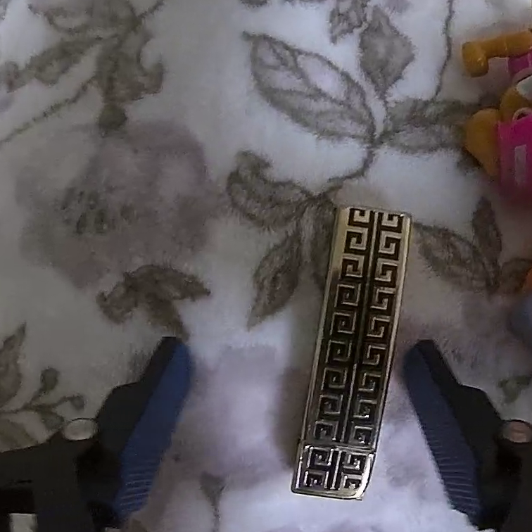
After mirroring the image left-to-right, is the patterned metal bar on the left or right side?
left
Which side, left or right, should the arm veer to avoid clipping the patterned metal bar?
left
